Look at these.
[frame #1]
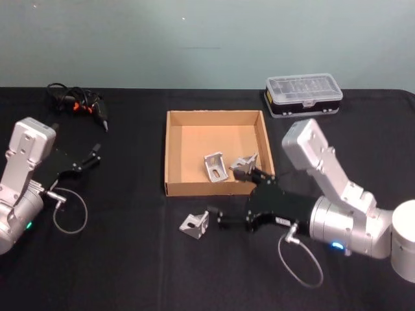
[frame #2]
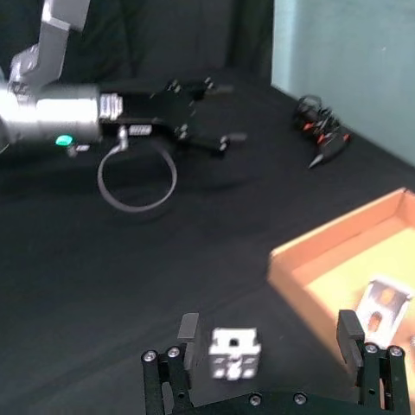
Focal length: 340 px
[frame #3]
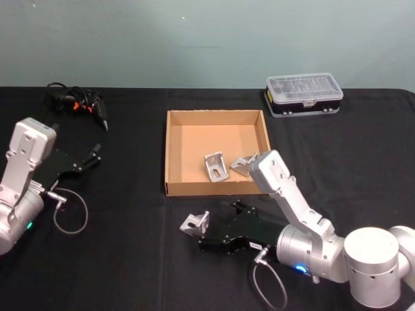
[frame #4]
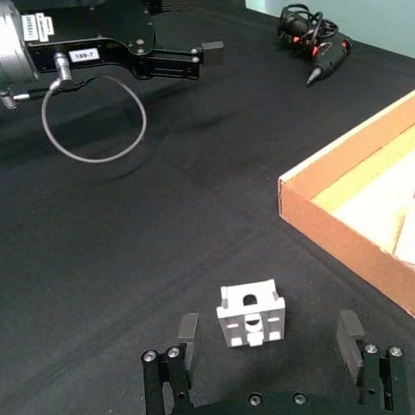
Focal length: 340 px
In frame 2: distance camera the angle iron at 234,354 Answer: About 241 millimeters.
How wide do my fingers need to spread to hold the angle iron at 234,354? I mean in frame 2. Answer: About 36 millimeters.
